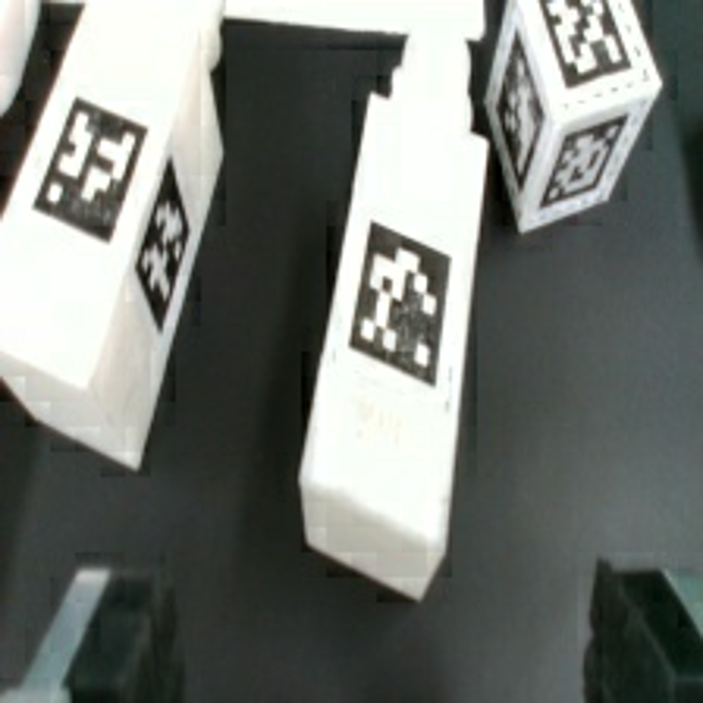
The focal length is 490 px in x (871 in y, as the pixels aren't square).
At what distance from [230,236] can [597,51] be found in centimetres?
10.7

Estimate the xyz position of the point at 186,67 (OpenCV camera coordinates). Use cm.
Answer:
(-4.3, -4.0, 12.7)

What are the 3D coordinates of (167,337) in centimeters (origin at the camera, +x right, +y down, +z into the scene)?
(-5.2, -0.1, 13.7)

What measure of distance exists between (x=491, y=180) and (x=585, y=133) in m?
0.031

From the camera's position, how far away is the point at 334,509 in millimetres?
104

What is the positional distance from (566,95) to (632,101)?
19 mm

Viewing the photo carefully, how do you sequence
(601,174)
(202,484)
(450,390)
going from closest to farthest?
(450,390), (202,484), (601,174)

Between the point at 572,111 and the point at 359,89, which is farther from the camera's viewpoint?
the point at 359,89

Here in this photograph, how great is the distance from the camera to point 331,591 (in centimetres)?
12.5

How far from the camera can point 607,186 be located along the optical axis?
15.5 cm

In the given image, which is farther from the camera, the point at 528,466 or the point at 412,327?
the point at 528,466

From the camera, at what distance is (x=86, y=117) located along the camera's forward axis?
121mm

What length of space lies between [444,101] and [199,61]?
6.6 centimetres

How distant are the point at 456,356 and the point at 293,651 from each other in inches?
2.22

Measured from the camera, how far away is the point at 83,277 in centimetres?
11.0

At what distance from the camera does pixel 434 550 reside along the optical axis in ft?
0.324

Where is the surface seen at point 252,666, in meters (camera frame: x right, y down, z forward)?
(-0.025, 0.043, 0.119)

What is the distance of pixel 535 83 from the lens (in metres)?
0.138

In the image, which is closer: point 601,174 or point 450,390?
point 450,390

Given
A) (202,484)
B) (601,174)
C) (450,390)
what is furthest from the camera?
(601,174)

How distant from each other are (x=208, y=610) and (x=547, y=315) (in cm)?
10.5

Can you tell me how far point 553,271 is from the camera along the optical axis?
15.2cm

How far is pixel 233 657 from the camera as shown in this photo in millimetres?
120
